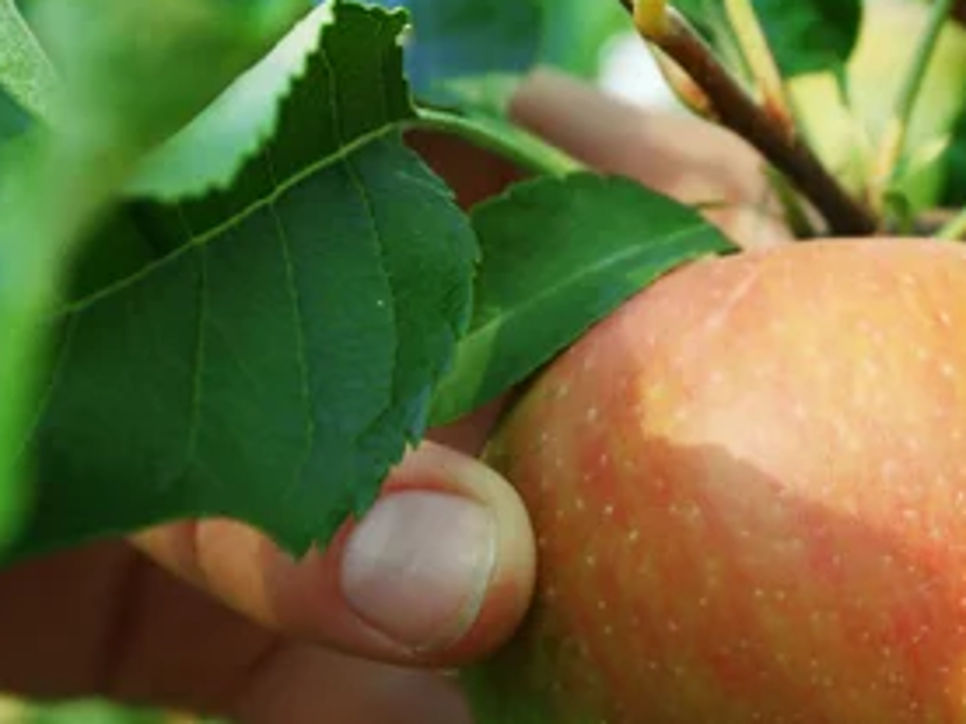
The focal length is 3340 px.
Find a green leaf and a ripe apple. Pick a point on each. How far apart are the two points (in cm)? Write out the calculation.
Green leaf: pixel (260, 309), depth ≈ 29.4 cm
Ripe apple: pixel (834, 603), depth ≈ 31.4 cm
Offset across the image ≈ 5.7 cm
Depth offset = 31.4 − 29.4 = 2.0 cm
Total distance = √(offset across the image² + depth offset²) = √(5.7² + 2.0²) = 6.0 cm
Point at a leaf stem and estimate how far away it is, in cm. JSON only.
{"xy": [925, 61], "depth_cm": 36.9}
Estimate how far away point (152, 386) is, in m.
0.287
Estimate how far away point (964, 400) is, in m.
0.320
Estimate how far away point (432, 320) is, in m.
0.301
